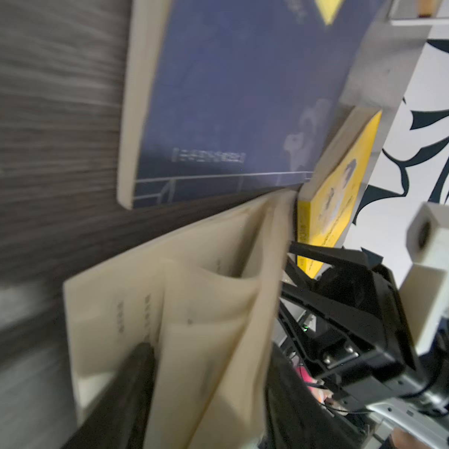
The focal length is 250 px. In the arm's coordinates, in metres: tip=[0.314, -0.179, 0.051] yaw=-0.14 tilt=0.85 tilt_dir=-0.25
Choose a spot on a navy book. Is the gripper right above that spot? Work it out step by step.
Navy book: at (237, 69)
Where the gripper would land: (139, 301)
Offset right in the picture ≈ 0.044 m
Offset up in the picture ≈ 0.088 m
Picture right, in the arm's axes = (cos(yaw), sin(yaw)) = (cos(-0.14), sin(-0.14)) = (0.990, -0.140)
Picture up, in the arm's axes = (-sin(yaw), cos(yaw)) = (0.140, 0.990)
Move = offset right · picture right + offset up · picture up = 0.044 · (0.990, -0.140) + 0.088 · (0.140, 0.990) = (0.056, 0.081) m
Target = tip + move = (0.314, -0.179) + (0.056, 0.081) = (0.370, -0.098) m
Distance to move = √(0.056² + 0.081²) = 0.098 m
Lined up (within 0.02 m)? 0.098 ≥ 0.02, so no
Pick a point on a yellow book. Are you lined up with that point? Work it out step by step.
Yellow book: at (332, 169)
Where the gripper would land: (139, 301)
Offset right in the picture ≈ 0.213 m
Offset up in the picture ≈ 0.003 m
Picture right, in the arm's axes = (cos(yaw), sin(yaw)) = (cos(-0.14), sin(-0.14)) = (0.990, -0.140)
Picture up, in the arm's axes = (-sin(yaw), cos(yaw)) = (0.140, 0.990)
Move = offset right · picture right + offset up · picture up = 0.213 · (0.990, -0.140) + 0.003 · (0.140, 0.990) = (0.211, -0.027) m
Target = tip + move = (0.314, -0.179) + (0.211, -0.027) = (0.525, -0.206) m
Distance to move = √(0.211² + (-0.027)²) = 0.213 m
Lined up (within 0.02 m)? 0.213 ≥ 0.02, so no
